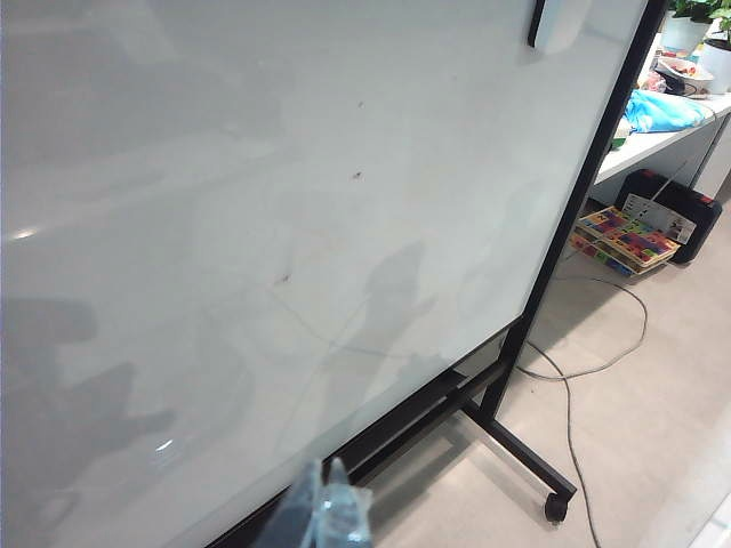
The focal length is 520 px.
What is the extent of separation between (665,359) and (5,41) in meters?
1.942

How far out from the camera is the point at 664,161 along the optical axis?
216.6cm

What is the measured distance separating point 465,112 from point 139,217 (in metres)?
0.355

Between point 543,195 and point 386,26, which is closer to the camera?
point 386,26

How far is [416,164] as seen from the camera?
0.546m

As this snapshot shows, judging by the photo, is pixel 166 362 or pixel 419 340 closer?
pixel 166 362

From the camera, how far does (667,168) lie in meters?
2.169

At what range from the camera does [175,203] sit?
36.9 centimetres

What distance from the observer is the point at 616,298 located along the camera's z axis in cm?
198.8

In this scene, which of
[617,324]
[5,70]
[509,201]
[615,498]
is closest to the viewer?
[5,70]

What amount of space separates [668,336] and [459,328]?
1.325m

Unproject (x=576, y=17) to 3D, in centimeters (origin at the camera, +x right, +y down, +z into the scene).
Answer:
(23.0, -29.6, 59.8)

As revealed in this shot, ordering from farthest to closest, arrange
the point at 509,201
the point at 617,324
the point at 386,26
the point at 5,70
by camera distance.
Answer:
the point at 617,324
the point at 509,201
the point at 386,26
the point at 5,70

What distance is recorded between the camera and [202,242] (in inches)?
15.87

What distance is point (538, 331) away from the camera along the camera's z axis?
1.783 meters

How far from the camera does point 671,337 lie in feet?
6.071

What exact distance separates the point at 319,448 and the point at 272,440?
12.4cm

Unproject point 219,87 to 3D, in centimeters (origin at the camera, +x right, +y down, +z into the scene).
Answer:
(-10.3, -12.5, 34.6)

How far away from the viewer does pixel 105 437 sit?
1.445ft

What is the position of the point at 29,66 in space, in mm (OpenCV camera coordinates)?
(-179, -108, 268)

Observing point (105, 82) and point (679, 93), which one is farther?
point (679, 93)

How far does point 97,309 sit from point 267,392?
24.2cm

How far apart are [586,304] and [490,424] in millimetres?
837
